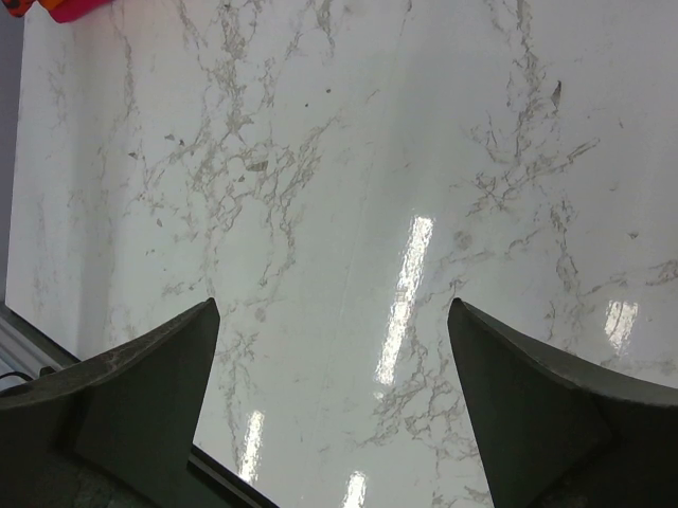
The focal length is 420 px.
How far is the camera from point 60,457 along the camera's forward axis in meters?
0.066

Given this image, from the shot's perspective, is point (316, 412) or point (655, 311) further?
point (316, 412)

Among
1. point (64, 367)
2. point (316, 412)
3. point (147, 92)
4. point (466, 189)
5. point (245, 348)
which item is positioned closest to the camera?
point (466, 189)

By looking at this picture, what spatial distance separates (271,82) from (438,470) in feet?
1.118

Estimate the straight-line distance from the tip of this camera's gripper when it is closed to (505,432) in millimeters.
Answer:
69

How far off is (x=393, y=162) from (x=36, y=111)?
0.549m

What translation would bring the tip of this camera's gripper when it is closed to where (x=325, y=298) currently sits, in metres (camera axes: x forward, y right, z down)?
(0.194, -0.007, 0.016)

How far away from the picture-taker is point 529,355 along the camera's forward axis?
94mm

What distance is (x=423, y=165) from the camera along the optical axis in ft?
0.967

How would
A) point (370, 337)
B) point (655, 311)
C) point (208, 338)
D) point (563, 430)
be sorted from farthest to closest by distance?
point (370, 337)
point (655, 311)
point (208, 338)
point (563, 430)

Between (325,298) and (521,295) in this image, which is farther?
(325,298)

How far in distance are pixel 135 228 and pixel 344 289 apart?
0.918ft

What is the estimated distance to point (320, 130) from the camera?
33.7 cm

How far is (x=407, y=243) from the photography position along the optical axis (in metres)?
0.304

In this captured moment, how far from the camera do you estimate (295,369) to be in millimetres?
363

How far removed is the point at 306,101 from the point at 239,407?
29.0cm

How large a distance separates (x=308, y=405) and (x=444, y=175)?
0.726 feet

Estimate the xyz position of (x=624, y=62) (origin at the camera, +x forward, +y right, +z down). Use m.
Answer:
(0.232, 0.163, -0.109)

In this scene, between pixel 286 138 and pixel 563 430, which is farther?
pixel 286 138

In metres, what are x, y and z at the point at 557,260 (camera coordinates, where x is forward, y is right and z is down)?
(0.254, 0.136, 0.004)

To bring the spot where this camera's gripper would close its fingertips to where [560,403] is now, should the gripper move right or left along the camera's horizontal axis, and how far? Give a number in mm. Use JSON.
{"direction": "right", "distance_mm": 43}

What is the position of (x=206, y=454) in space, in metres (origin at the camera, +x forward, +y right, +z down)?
(0.428, -0.136, 0.208)

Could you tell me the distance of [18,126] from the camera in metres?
0.600

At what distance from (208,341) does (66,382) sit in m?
0.060

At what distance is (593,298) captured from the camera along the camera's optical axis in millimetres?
245

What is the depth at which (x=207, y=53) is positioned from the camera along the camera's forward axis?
0.399 m

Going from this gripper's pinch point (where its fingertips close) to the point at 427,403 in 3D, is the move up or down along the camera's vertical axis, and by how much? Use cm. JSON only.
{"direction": "down", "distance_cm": 8.8}
